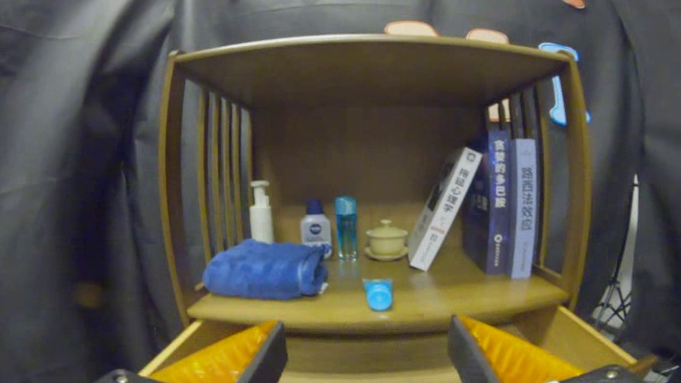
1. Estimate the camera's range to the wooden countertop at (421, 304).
The depth of the wooden countertop at (421, 304) is 386 mm.
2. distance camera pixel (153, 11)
In this image, the depth of pixel (153, 11) is roughly 647 mm.
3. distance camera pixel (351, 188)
Pixel (351, 188) lies at roughly 700 mm from the camera.
